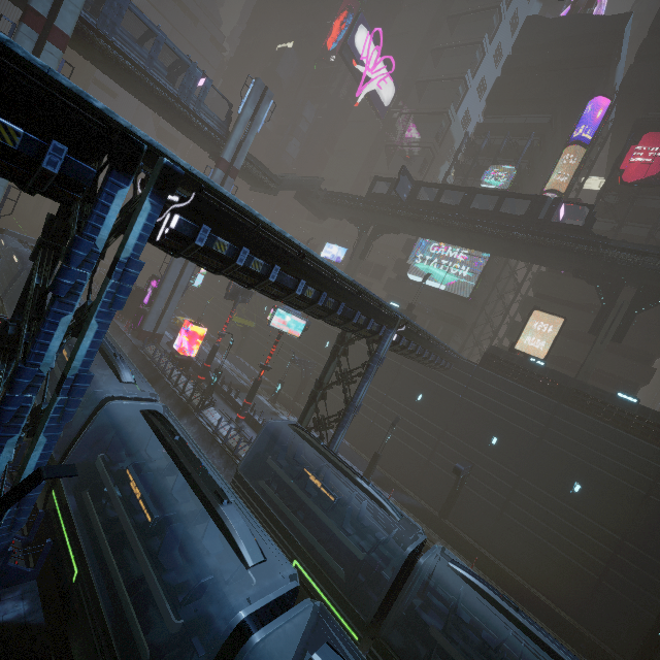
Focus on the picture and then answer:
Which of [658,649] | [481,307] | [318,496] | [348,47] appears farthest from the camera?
[348,47]

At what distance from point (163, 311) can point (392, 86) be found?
184 ft

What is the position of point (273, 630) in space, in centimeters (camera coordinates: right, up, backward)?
(-105, -562, -617)

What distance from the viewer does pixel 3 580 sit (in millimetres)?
8836

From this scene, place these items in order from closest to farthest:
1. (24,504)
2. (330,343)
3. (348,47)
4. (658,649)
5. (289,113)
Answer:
(24,504)
(658,649)
(330,343)
(348,47)
(289,113)

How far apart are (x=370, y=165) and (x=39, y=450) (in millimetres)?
62208

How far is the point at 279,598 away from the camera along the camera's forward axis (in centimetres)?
694

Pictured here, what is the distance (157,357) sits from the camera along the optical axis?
94.3 ft

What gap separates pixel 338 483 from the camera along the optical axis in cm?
2336

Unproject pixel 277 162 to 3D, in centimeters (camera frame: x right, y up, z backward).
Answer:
(-1086, 3494, -6881)

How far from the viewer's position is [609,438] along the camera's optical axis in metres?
21.6

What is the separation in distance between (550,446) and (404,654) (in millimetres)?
17971

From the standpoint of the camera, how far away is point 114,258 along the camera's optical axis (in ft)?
25.0

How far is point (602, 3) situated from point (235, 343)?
11756 centimetres

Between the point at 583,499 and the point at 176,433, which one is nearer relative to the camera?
the point at 176,433

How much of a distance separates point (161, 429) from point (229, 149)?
29446mm

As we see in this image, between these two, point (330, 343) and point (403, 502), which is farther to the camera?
point (330, 343)

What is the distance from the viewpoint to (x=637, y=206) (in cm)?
3309

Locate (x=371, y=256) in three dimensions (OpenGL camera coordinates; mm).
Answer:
(6862, 12115, -54219)

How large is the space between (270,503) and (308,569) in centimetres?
380

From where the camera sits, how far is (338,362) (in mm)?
19141

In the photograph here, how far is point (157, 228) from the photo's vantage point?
8.90m

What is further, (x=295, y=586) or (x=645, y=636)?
(x=645, y=636)
